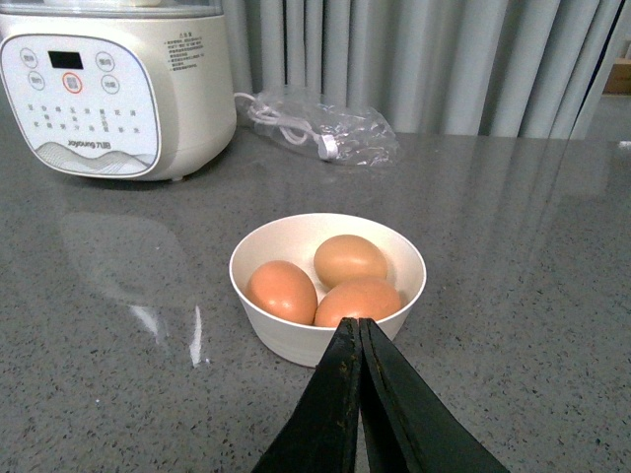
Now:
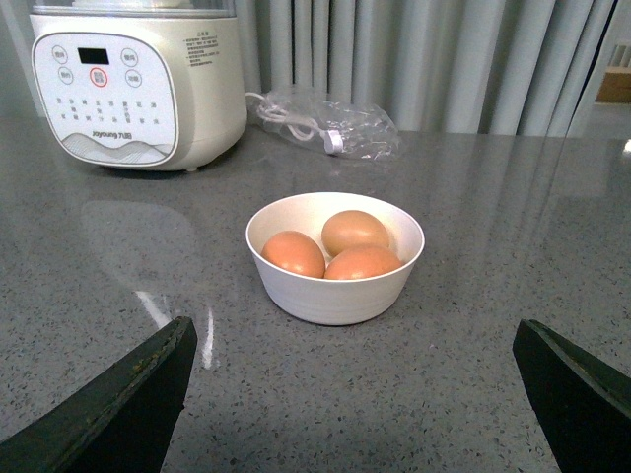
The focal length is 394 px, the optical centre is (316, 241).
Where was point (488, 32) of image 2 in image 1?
[490, 29]
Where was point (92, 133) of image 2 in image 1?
[67, 142]
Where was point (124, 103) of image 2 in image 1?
[101, 111]
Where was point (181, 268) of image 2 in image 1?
[162, 297]
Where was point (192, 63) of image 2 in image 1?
[175, 67]
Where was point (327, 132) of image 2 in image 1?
[321, 137]
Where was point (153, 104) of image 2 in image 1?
[132, 112]
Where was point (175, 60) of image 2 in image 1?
[156, 65]
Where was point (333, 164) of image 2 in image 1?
[328, 170]
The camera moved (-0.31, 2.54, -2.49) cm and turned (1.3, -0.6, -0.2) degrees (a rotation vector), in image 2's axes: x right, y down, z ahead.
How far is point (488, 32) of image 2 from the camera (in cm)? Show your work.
Match in image 1: (490, 29)
Lens distortion: small
Corrected for the turn = (490, 29) rotated by (-1.3, 0.6, 0.2) degrees = (494, 40)
Shift in y = 40 - 32 = 8 px, too small to triangulate
Depth by eye ≈ 59.1 cm
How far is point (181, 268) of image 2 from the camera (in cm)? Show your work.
Match in image 1: (162, 297)
Lens distortion: small
Corrected for the turn = (162, 297) rotated by (-1.3, 0.6, 0.2) degrees = (166, 305)
Shift in y = 305 - 268 = 37 px
Pixels from centre = 305 - 241 = 64 px
Depth = (focal length * move down - pixels from centre * move ahead) / shift = (394 * 2.54 - 64 * (-2.49)) / 37 = (1000.76 - (-159.36)) / 37 = 1160.12 / 37 = 31.4 cm
